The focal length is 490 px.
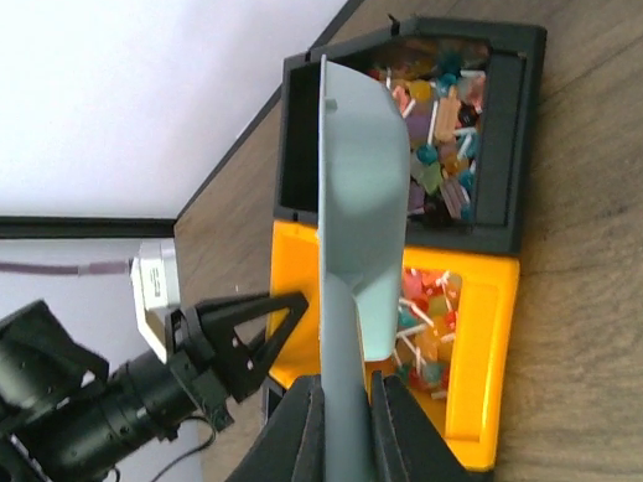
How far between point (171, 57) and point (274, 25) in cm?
10.9

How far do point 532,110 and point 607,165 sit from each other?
0.048 metres

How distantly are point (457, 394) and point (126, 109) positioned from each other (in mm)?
471

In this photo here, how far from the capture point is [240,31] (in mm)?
463

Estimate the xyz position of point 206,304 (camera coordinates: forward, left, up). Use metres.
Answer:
(0.375, 0.088, -0.048)

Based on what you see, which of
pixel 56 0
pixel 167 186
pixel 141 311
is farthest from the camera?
pixel 167 186

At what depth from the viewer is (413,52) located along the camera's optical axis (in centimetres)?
27.7

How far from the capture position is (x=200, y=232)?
73.2 centimetres

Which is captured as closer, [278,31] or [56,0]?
[56,0]

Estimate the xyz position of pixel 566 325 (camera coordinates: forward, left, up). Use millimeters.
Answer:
(260, -135, -46)

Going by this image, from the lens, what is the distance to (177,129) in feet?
1.992

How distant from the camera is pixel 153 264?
323mm

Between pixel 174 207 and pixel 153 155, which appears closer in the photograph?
pixel 153 155

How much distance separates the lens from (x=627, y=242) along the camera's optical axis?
23.4 cm

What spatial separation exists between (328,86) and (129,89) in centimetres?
44.9

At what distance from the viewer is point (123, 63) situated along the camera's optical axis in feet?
1.567

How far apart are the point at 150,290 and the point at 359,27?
0.900ft

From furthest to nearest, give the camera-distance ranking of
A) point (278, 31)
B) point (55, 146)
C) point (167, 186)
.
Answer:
1. point (167, 186)
2. point (55, 146)
3. point (278, 31)

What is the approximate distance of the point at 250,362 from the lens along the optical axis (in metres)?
0.362

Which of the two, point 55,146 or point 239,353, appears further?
point 55,146

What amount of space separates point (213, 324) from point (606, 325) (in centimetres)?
24.2

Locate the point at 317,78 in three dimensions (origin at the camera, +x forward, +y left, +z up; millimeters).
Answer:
(344, 2, 116)

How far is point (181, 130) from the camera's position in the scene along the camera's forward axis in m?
0.611
